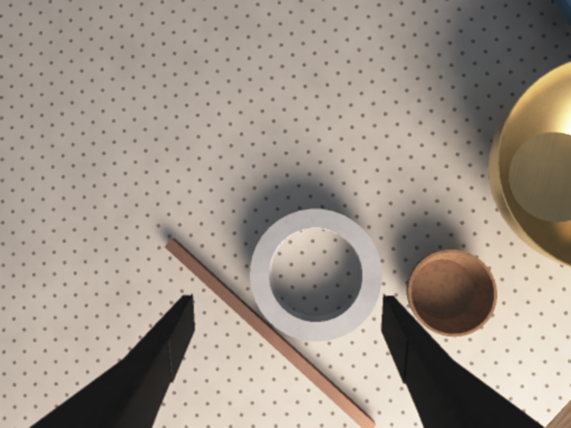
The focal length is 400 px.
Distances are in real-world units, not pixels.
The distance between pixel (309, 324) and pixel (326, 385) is 0.056 metres.
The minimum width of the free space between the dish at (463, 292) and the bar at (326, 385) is 0.088 metres.
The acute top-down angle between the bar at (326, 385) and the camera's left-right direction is 41°.
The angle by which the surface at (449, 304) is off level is 0°.
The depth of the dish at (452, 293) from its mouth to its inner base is 0.022 metres.
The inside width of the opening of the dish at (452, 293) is 0.064 metres.
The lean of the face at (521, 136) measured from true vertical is 50°.
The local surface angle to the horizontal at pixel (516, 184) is 1°.
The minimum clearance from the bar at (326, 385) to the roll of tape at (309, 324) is 0.007 metres.
